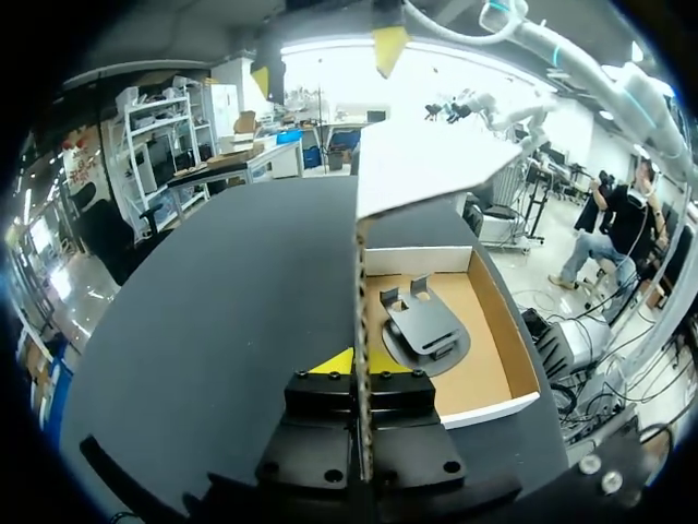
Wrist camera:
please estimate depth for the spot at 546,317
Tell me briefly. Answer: Looks like 1.093 m.
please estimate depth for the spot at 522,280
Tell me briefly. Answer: Looks like 1.373 m.
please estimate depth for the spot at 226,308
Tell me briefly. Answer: Looks like 0.260 m.
